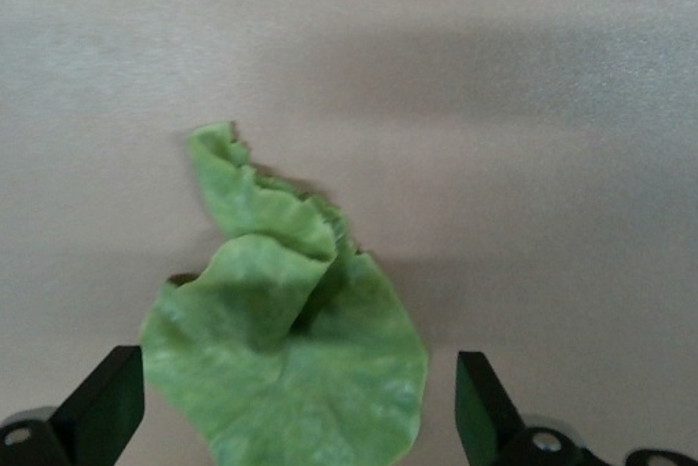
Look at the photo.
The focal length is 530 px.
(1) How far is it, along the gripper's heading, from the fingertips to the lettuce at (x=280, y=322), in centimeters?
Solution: 3.2cm
